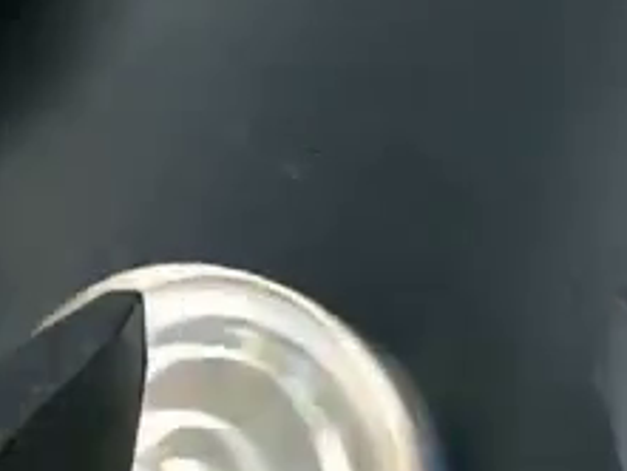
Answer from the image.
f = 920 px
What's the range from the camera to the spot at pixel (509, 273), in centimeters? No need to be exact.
20
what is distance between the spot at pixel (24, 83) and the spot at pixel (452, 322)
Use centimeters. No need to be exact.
14
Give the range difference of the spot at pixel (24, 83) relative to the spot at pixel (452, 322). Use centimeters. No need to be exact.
5
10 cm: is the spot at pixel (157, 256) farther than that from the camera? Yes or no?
Yes.
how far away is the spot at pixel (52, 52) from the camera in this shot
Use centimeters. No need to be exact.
25
